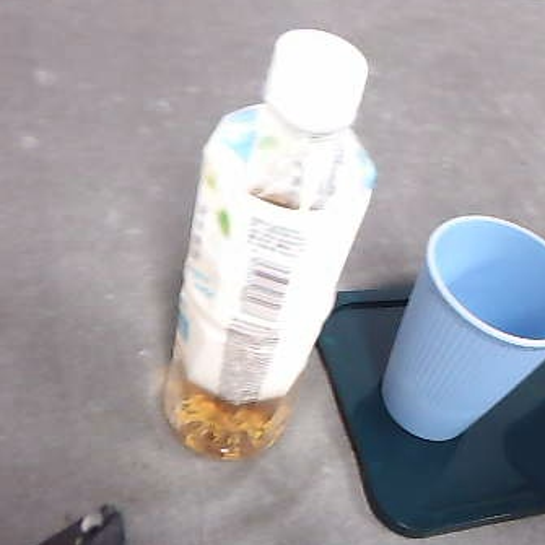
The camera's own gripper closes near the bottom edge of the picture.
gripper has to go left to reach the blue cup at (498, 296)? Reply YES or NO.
NO.

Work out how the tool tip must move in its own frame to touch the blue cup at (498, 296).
Right: 73 millimetres, then down: 45 millimetres, then forward: 283 millimetres.

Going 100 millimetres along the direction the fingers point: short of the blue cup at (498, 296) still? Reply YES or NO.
YES.

